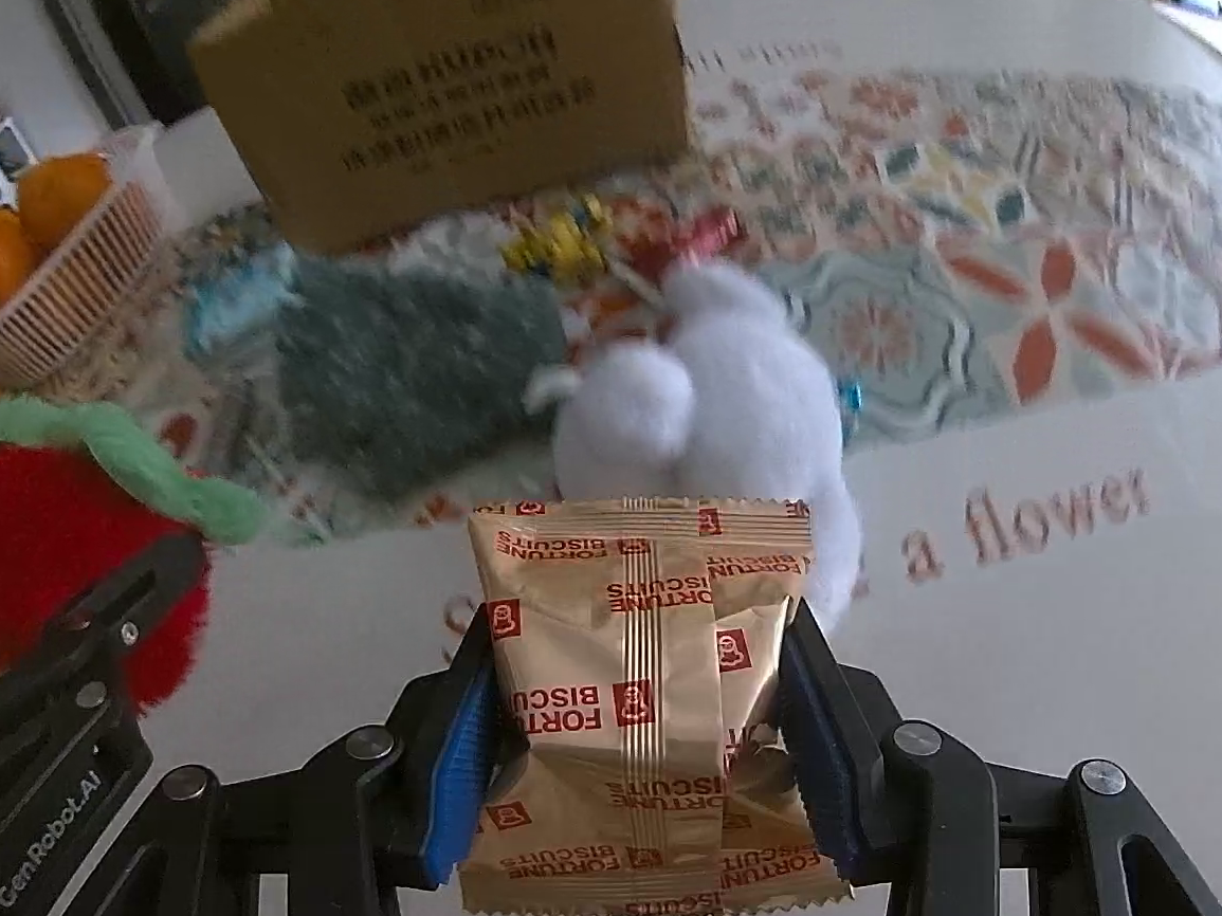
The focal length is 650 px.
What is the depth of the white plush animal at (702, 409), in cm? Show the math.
Real span ≈ 8.0 cm
Endpoints: (597, 355), (845, 482)
Apparent span = √((845 − 597)² + (482 − 355)²) = 279 px
Distance from the camera = focal length × real span / apparent span = 650 × 8.0 / 279 = 18.6 cm
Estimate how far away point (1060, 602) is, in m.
0.187
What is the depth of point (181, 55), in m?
1.157
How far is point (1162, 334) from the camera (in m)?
0.238
